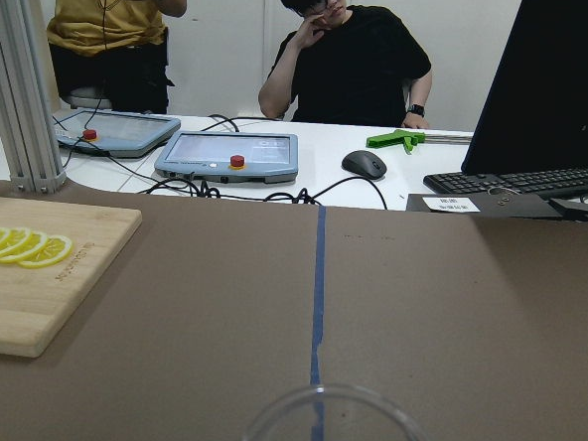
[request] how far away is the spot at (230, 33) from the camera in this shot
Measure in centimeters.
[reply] 232.9 centimeters
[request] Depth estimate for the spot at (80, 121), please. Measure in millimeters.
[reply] 1130 millimeters
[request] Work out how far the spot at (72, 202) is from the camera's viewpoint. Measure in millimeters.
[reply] 611 millimeters
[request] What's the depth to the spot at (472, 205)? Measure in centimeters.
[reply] 75.1 centimeters
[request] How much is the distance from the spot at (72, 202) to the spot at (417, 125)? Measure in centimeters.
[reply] 131.3 centimeters
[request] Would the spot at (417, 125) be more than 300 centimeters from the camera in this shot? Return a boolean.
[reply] false
